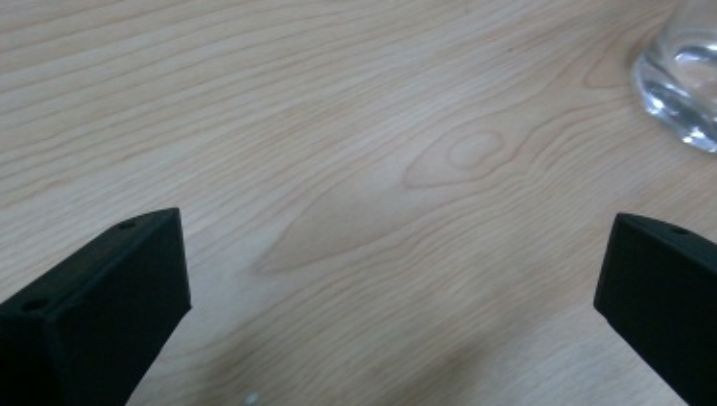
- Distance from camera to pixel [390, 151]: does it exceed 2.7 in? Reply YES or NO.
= YES
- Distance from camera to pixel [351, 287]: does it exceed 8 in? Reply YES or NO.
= NO
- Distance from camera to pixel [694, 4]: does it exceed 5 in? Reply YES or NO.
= YES
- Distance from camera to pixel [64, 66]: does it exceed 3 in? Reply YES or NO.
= YES
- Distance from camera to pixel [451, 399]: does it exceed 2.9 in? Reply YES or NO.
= YES
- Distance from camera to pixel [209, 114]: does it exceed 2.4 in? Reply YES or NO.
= YES
